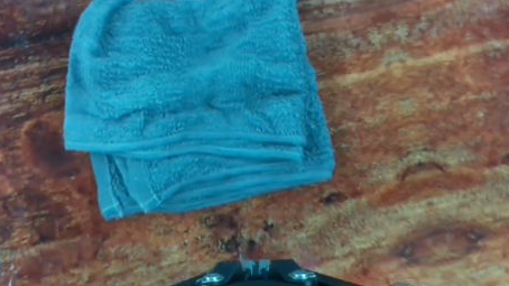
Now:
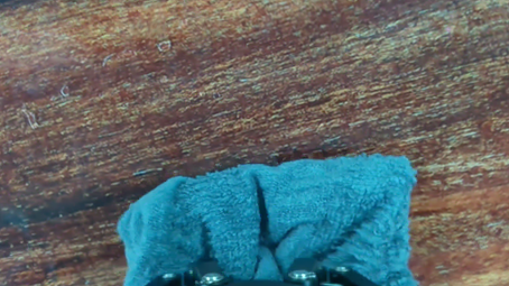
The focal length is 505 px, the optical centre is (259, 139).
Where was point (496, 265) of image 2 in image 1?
[355, 67]
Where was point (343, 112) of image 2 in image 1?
out of view
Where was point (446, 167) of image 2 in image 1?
[323, 1]
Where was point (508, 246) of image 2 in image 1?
[364, 53]
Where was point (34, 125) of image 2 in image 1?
out of view
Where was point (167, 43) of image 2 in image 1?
out of view
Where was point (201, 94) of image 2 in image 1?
out of view
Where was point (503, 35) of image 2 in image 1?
out of view
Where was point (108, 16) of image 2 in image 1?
out of view
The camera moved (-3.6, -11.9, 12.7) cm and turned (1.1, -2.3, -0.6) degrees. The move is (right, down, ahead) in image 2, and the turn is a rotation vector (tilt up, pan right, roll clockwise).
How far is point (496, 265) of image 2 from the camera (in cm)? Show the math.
In image 1: (355, 67)
Lens distortion: small
Corrected for the turn = (355, 67) rotated by (-1.1, 2.3, 0.6) degrees = (377, 77)
Disparity in y = 77 − 265 = -188 px
Pixels from centre = 77 − 139 = -62 px
Depth = (focal length × move down − pixels from centre × move ahead) / disparity = (505 × (-11.9) − (-62) × 12.7) / (-188) = (-6009.5 − (-787.4)) / (-188) = -5222.1 / (-188) = 27.8 cm
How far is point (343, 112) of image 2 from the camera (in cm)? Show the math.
In image 1: out of view, so can't triangulate
Depth by eye ≈ 29.0 cm
